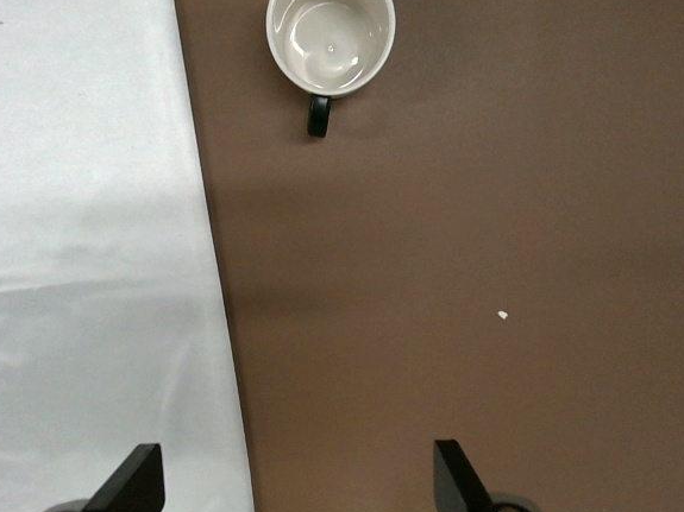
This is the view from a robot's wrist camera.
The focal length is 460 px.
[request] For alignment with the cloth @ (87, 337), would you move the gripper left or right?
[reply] Left
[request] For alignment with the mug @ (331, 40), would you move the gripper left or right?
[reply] Right
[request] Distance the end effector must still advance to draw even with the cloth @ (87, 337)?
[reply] ~341mm
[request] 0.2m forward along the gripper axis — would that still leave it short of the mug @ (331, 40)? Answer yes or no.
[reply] Yes
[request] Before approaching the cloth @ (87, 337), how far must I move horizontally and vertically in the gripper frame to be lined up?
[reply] Left: 254mm, down: 43mm
